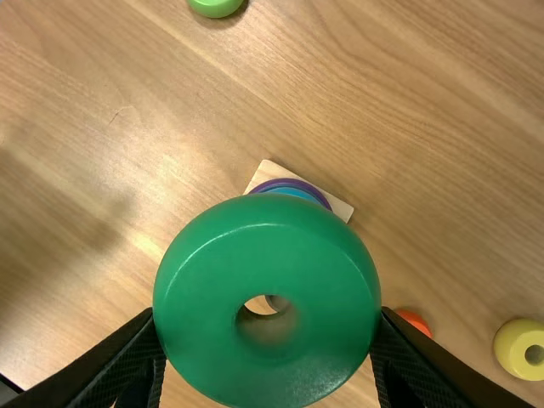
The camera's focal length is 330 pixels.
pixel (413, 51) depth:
272 mm
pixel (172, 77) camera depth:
280 mm
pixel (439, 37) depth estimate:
271 mm
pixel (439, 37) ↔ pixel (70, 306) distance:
396 mm
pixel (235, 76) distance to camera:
278 mm
